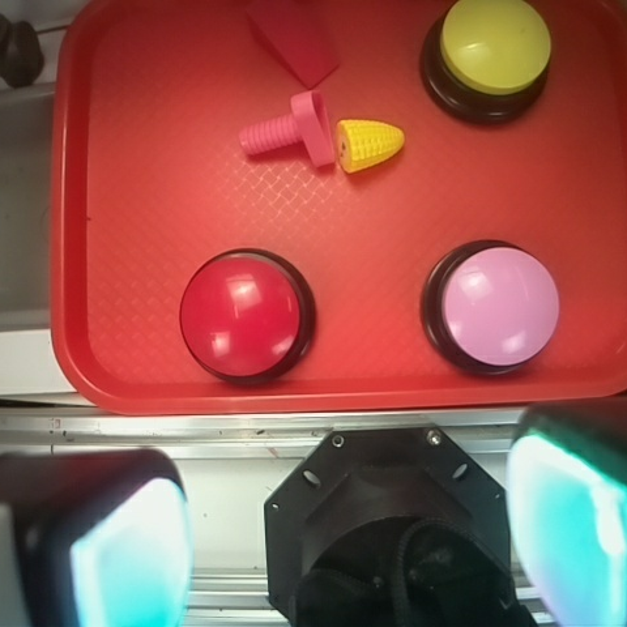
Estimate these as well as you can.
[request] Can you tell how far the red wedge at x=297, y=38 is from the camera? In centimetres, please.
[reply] It's roughly 29.2 cm from the lens.
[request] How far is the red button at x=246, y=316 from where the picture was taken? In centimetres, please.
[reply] That's 25.2 cm.
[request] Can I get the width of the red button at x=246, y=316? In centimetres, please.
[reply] Roughly 8.2 cm.
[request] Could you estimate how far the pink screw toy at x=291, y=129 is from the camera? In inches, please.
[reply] 10.6 in, roughly.
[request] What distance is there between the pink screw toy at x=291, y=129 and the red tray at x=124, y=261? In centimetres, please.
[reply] ~14.2 cm
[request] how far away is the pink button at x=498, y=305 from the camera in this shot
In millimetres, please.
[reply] The depth is 256 mm.
